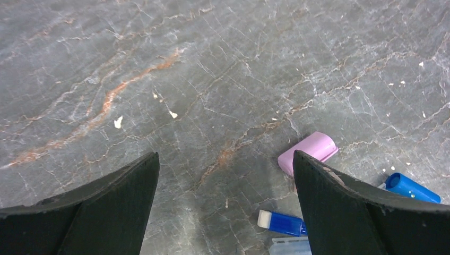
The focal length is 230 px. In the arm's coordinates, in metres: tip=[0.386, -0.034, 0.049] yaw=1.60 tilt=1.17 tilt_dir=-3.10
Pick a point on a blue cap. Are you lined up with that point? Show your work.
Blue cap: at (402, 186)
Going straight down, the gripper lands at: (228, 164)
Offset right in the image ≈ 0.127 m
Offset up in the image ≈ -0.020 m
Image right, in the arm's axes = (cos(yaw), sin(yaw)) = (cos(1.60), sin(1.60)) = (-0.029, 1.000)
Image up, in the arm's axes = (-sin(yaw), cos(yaw)) = (-1.000, -0.029)
Move = offset right × image right + offset up × image up = 0.127 × (-0.029, 1.000) + (-0.020) × (-1.000, -0.029) = (0.016, 0.128) m
Goal = tip + move = (0.386, -0.034) + (0.016, 0.128) = (0.402, 0.094) m
Distance to move = √(0.016² + 0.128²) = 0.129 m
Lined up (within 0.02 m)? 0.129 ≥ 0.02, so no
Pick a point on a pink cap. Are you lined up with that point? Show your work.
Pink cap: at (318, 145)
Going straight down, the gripper lands at: (228, 164)
Offset right in the image ≈ 0.066 m
Offset up in the image ≈ 0.010 m
Image right, in the arm's axes = (cos(yaw), sin(yaw)) = (cos(1.60), sin(1.60)) = (-0.029, 1.000)
Image up, in the arm's axes = (-sin(yaw), cos(yaw)) = (-1.000, -0.029)
Move = offset right × image right + offset up × image up = 0.066 × (-0.029, 1.000) + 0.010 × (-1.000, -0.029) = (-0.012, 0.066) m
Goal = tip + move = (0.386, -0.034) + (-0.012, 0.066) = (0.374, 0.032) m
Distance to move = √((-0.012)² + 0.066²) = 0.067 m
Lined up (within 0.02 m)? 0.067 ≥ 0.02, so no
